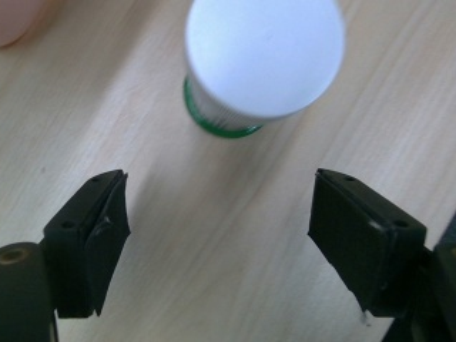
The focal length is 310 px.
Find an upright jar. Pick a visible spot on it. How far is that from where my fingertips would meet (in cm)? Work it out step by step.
Where the fingertips would meet: at (216, 191), depth ≈ 11.4 cm
Upright jar: at (262, 60), depth ≈ 7.6 cm
Forward = object depth − fingertip depth = 7.6 − 11.4 = -3.8 cm
Right of the fingertips ≈ 0.8 cm
Down from the fingertips ≈ -3.5 cm
Distance = √(forward² + right² + down²) = √((-3.8)² + 0.8² + (-3.5)²) = 5.2 cm
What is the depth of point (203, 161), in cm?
13.2
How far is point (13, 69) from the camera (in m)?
0.127
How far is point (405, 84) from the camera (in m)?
0.137
